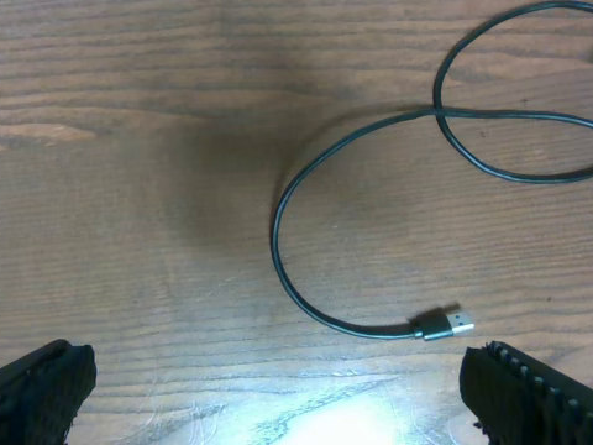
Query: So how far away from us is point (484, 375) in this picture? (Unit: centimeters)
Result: 9
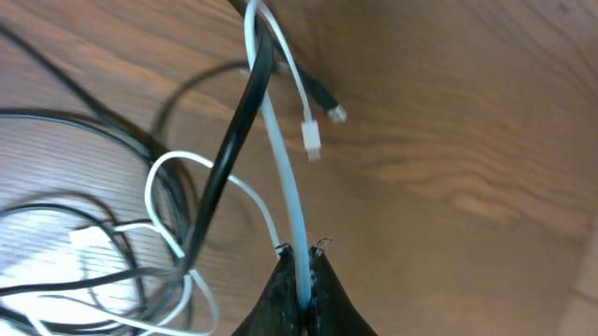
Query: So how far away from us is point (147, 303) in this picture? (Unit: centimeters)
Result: 24
